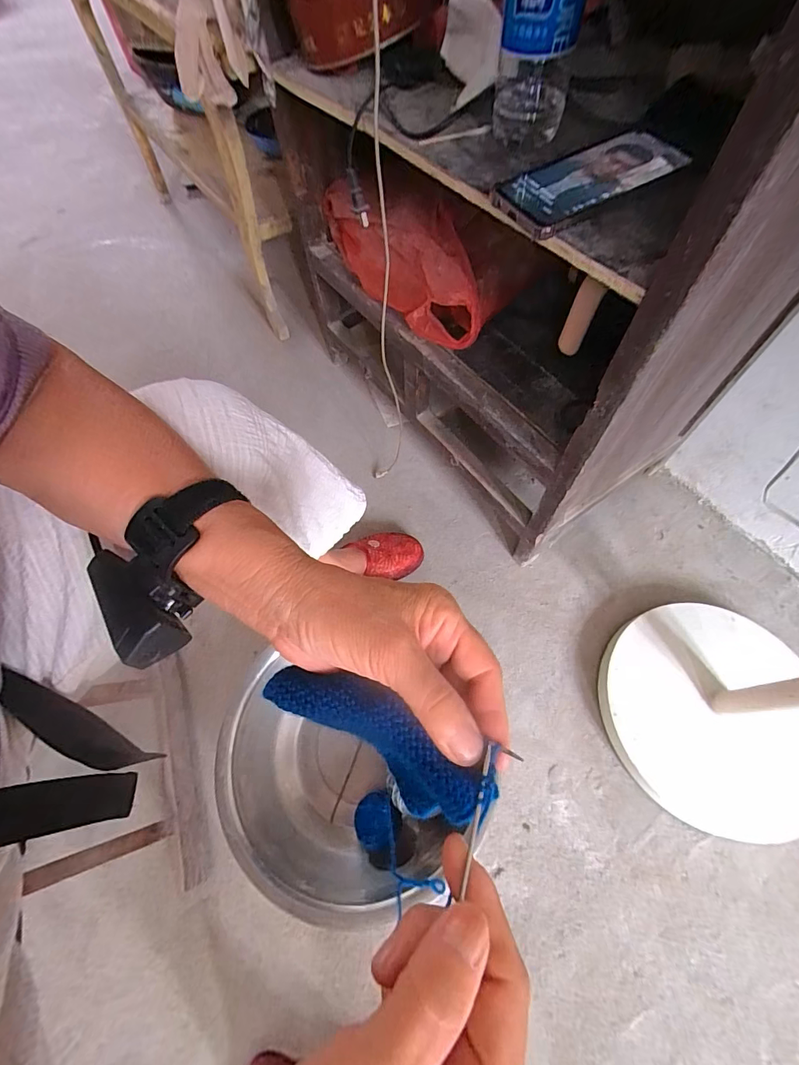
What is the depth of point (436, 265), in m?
0.527
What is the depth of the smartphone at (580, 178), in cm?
34.6
